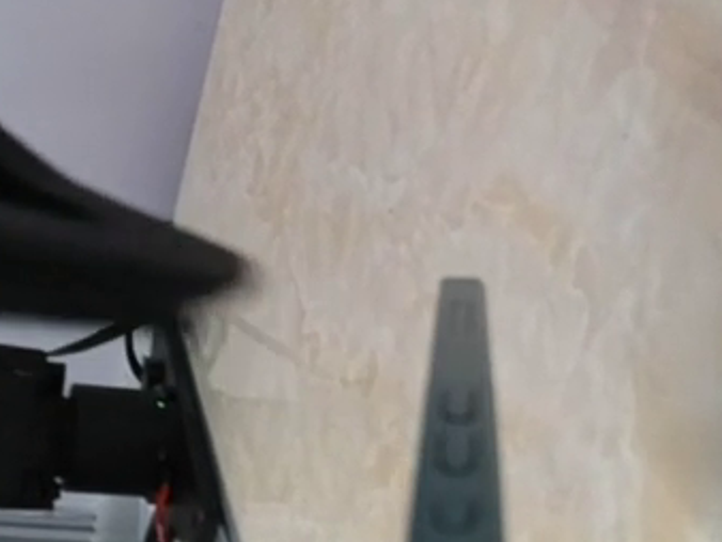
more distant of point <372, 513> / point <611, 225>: point <372, 513>
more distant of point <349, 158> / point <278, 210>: point <278, 210>
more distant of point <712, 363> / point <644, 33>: point <644, 33>
